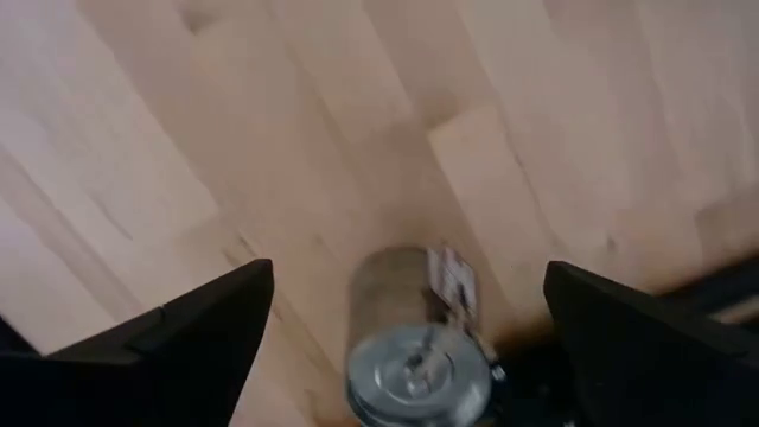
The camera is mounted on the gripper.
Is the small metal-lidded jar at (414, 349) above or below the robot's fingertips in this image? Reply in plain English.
In the image, the small metal-lidded jar at (414, 349) is below the robot's fingertips.

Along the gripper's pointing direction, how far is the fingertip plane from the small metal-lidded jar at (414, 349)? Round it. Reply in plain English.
That'd be 6 centimetres.

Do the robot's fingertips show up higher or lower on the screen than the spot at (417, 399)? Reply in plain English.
The robot's fingertips are higher in the 2D image.

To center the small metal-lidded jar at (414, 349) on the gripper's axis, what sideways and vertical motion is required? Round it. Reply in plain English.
Move 1 centimetre to the right and 8 centimetres down.

